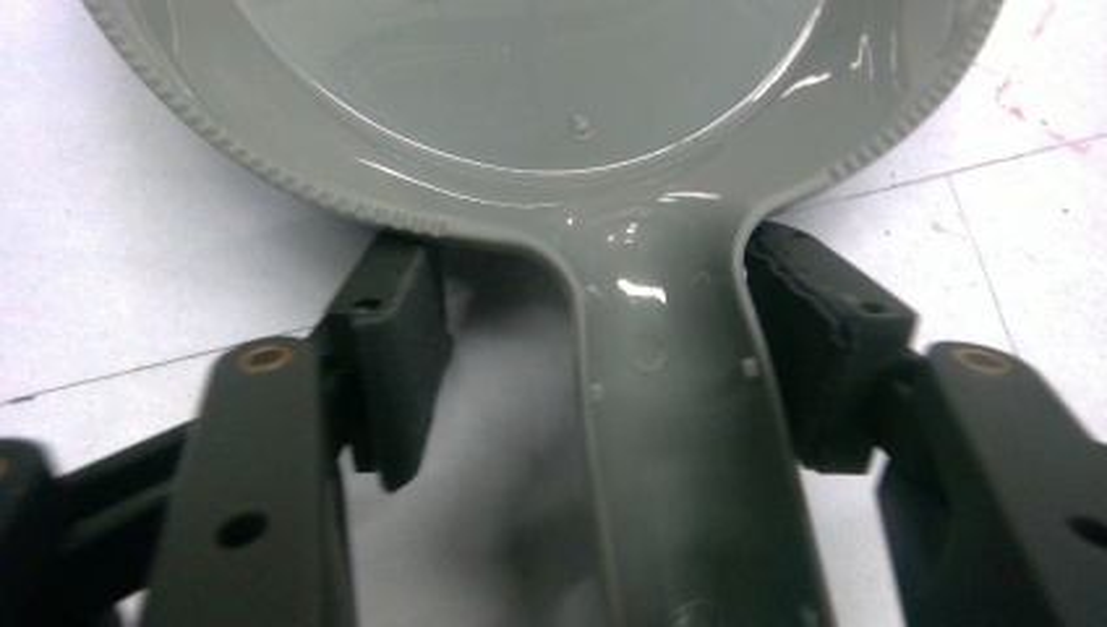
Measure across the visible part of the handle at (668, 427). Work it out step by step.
True size ≈ 3.0 cm
Edge pixels: (587, 443), (777, 407)
Size in pixels = √((777 - 587)² + (443 - 407)²) = 193 px
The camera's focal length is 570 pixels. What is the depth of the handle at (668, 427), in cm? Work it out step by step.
Distance = focal length × true size / size in pixels = 570 × 3.0 / 193 = 8.9 cm
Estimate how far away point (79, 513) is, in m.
0.064
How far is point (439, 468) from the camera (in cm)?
10.8
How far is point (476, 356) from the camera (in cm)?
11.2
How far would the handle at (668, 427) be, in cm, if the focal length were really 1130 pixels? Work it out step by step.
Distance = focal length × true size / size in pixels = 1130 × 3.0 / 193 = 17.6 cm
